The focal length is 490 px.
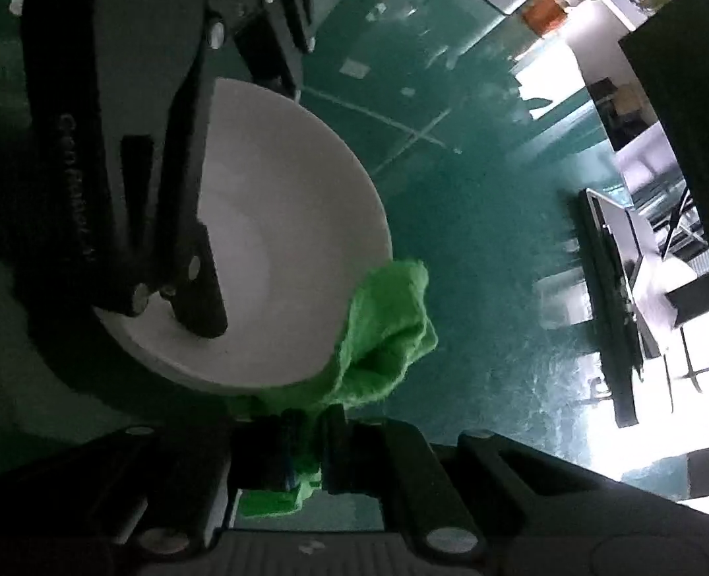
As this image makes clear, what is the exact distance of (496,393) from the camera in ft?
0.893

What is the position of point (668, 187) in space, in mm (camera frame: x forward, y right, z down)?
(1842, 1419, -438)

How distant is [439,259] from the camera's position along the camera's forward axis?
0.281m

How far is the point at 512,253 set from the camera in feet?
1.081

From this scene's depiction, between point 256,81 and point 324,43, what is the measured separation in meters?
0.143

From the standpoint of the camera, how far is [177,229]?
11.1cm

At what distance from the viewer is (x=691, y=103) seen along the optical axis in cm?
36.8

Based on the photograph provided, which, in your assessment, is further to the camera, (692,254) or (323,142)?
(692,254)

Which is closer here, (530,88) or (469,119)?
(469,119)

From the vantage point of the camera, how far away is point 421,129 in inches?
12.52

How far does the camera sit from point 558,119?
0.481m

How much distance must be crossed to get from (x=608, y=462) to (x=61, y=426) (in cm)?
35.8

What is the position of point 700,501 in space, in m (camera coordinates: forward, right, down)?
(0.520, 0.501, 0.300)

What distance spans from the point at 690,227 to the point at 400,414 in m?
2.382

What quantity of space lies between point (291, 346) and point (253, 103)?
88 mm

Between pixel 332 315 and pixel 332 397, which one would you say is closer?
pixel 332 397

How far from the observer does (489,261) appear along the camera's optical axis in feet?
1.014

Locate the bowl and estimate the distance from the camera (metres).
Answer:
(306,204), 0.180 metres

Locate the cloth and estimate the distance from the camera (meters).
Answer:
(386, 336), 0.149 meters
